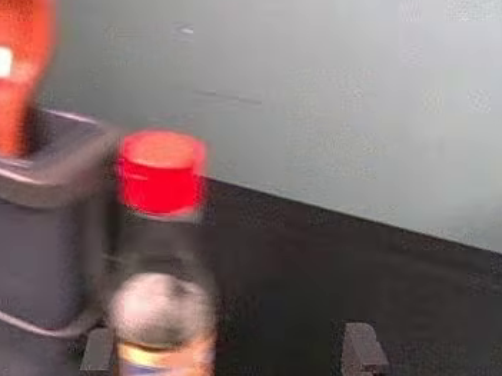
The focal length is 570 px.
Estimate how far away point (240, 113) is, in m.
0.824
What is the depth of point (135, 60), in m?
0.857
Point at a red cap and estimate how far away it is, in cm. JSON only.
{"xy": [159, 163], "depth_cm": 21.0}
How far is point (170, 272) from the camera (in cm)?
23.8
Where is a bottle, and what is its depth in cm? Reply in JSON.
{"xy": [162, 299], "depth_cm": 24.0}
